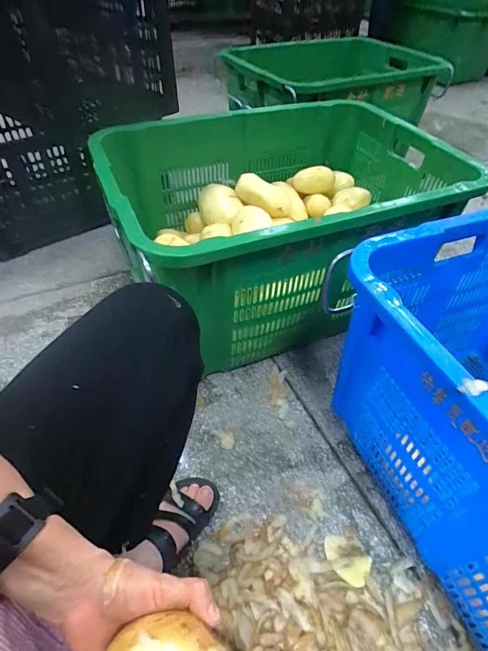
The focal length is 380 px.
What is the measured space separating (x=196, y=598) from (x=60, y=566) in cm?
10.6

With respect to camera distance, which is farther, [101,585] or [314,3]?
[314,3]

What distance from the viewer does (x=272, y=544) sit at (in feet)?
1.913

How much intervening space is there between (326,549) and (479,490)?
0.923 ft

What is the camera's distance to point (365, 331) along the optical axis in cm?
51.3

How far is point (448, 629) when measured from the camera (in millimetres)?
520

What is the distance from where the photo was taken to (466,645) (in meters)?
0.506

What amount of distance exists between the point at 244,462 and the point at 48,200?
87.6 cm

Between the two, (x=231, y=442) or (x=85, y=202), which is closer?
(x=231, y=442)

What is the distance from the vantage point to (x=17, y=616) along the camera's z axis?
0.270 m

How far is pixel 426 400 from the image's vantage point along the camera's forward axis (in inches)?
17.16

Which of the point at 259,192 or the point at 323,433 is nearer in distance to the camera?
the point at 323,433

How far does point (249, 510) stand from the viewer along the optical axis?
616 millimetres

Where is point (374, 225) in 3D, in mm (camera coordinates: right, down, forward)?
(207, -159, 594)

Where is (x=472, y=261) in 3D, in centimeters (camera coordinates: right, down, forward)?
(37.2, -10.4, 61.0)

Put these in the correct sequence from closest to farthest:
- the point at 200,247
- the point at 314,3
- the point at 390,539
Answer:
the point at 200,247 → the point at 390,539 → the point at 314,3

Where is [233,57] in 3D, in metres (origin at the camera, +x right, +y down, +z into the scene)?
(-0.032, -0.845, 1.182)

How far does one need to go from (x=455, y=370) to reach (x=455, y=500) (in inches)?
6.69

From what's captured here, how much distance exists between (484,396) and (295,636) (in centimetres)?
40.6

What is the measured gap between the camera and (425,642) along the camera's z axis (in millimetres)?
508

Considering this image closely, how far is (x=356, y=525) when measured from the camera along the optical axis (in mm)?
607

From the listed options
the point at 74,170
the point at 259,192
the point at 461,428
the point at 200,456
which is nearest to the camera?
the point at 461,428

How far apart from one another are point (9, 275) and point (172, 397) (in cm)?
80.4
